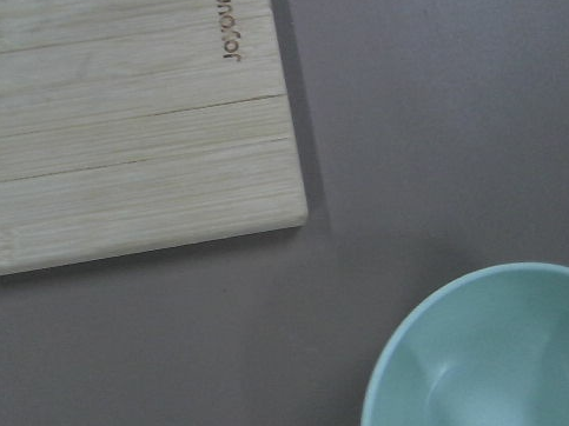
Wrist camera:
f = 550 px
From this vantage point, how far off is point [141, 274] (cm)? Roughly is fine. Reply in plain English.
The camera is 26 cm from point [141, 274].
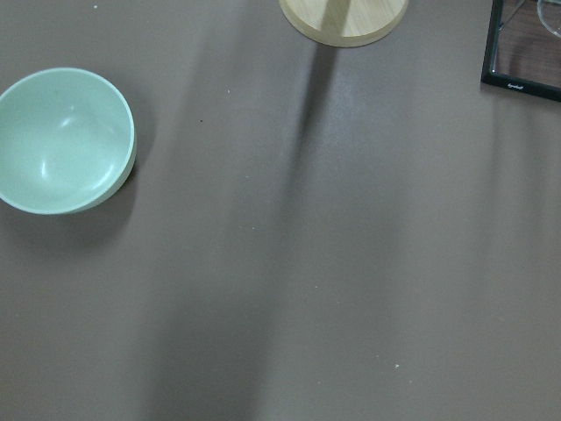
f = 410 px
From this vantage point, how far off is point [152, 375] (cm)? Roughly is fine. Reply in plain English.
The camera is 36 cm from point [152, 375].
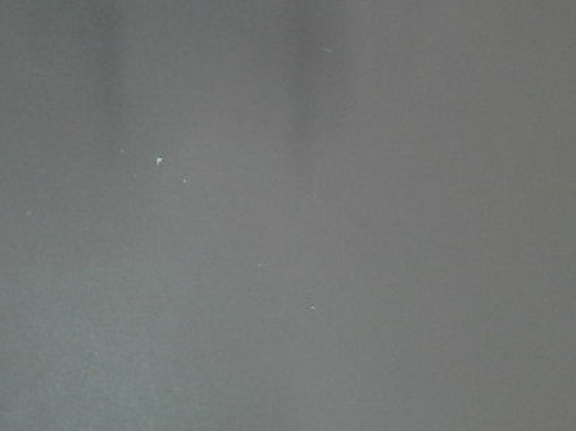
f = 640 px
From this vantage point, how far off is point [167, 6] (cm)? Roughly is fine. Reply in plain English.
The camera is 33 cm from point [167, 6].
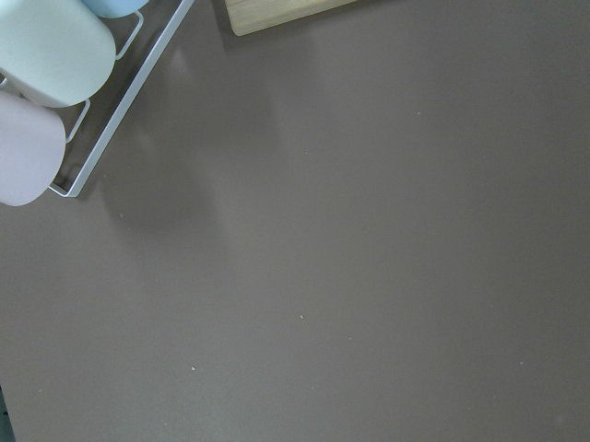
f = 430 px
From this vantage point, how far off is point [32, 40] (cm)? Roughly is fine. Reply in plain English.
The camera is 25 cm from point [32, 40].
